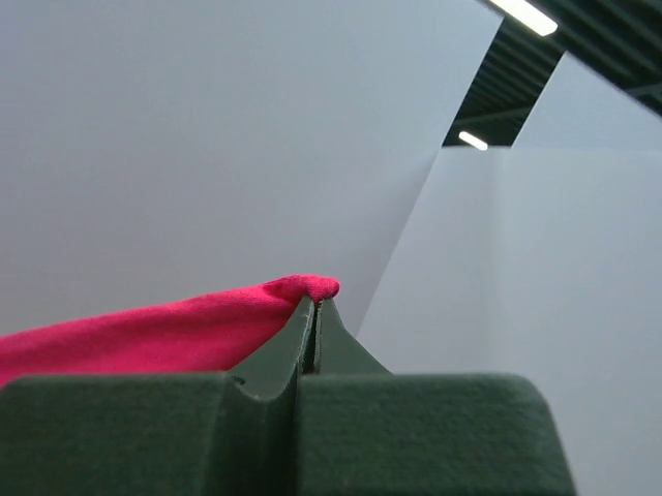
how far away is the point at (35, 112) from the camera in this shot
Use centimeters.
64.2 centimeters
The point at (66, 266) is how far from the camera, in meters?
0.706 meters
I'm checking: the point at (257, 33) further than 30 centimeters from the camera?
yes
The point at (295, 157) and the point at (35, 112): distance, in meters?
0.427 meters
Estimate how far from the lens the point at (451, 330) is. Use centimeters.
64.2 centimeters
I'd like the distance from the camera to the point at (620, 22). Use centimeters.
209.1 centimeters
